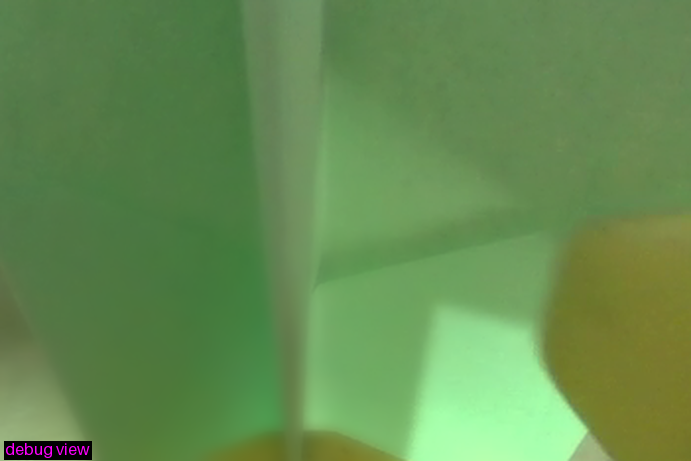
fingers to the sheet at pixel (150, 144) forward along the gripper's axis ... 3.5 centimeters
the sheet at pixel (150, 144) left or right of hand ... left
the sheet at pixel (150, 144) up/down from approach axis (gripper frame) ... 2.1 centimeters up
